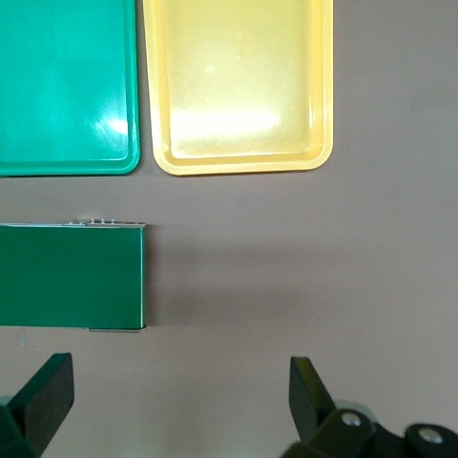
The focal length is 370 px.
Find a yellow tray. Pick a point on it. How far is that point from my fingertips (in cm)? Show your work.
Where the fingertips would meet: pixel (185, 365), depth ≈ 16.4 cm
Yellow tray: pixel (239, 69), depth ≈ 55.1 cm
Ahead = object depth − fingertip depth = 55.1 − 16.4 = 38.7 cm
Right of the fingertips ≈ 5.6 cm
Down from the fingertips ≈ -30.1 cm
Distance = √(ahead² + right² + down²) = √(38.7² + 5.6² + (-30.1)²) = 49.3 cm
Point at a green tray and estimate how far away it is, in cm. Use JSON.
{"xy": [49, 66], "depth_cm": 55.1}
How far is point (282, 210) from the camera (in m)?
0.579
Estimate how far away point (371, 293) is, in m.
0.598
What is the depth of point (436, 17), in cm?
53.8
